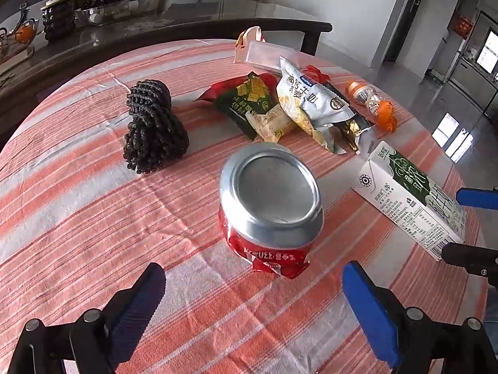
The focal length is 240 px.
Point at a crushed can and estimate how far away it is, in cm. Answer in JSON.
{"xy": [271, 211], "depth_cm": 12.0}
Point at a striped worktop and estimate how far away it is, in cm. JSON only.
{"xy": [60, 215], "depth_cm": 14.8}
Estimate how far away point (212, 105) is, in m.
0.258
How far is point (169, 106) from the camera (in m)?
0.210
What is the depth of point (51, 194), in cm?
15.7
